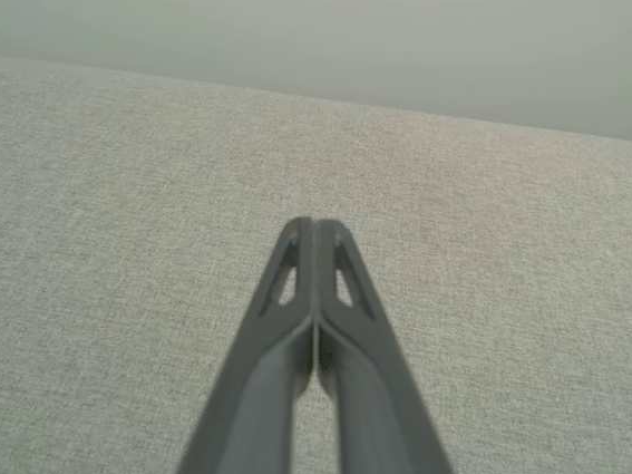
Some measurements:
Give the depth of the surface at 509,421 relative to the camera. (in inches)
9.7 in
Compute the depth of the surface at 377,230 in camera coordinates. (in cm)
32.3 cm
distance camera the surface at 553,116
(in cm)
64.7 cm
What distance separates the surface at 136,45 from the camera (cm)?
68.7 cm
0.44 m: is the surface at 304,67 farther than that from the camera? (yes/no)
Yes
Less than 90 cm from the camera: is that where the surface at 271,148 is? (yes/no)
Yes
